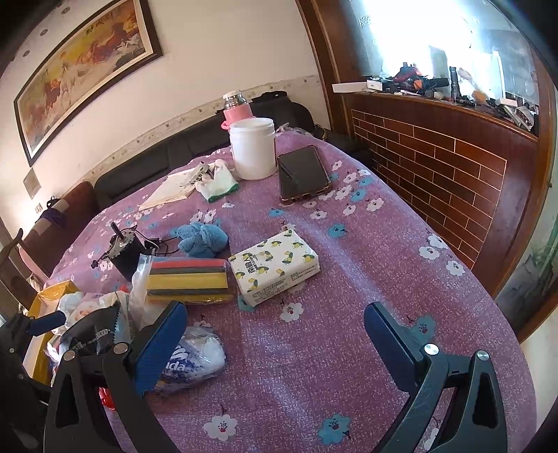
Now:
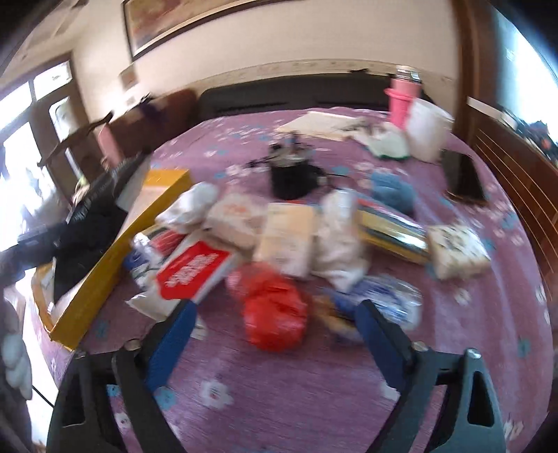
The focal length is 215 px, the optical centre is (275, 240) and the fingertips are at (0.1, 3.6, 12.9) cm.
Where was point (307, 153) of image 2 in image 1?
[129, 236]
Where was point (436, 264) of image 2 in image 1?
[241, 294]
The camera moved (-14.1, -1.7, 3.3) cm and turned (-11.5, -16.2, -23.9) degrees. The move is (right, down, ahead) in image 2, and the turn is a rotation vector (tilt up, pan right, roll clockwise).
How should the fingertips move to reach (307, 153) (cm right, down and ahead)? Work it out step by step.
Match in image 1: (129, 236)
Lens distortion: too large to triangulate
Depth by eye ≈ 25.6 cm
Right of the camera ≈ 4.1 cm
Down from the camera ≈ -11.2 cm
Offset = (right, down, depth) − fingertips = (4.1, -11.2, 25.6) − (0.1, 3.6, 12.9) = (4.0, -14.8, 12.7) cm
If I closed now, would that point be between the fingertips? no
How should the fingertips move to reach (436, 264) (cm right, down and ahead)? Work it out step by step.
Match in image 1: (241, 294)
Lens distortion: too large to triangulate
Depth by eye ≈ 16.3 cm
Right of the camera ≈ 15.4 cm
Down from the camera ≈ 2.3 cm
Offset = (right, down, depth) − fingertips = (15.4, 2.3, 16.3) − (0.1, 3.6, 12.9) = (15.3, -1.3, 3.4) cm
If I closed now, would that point be between the fingertips? no
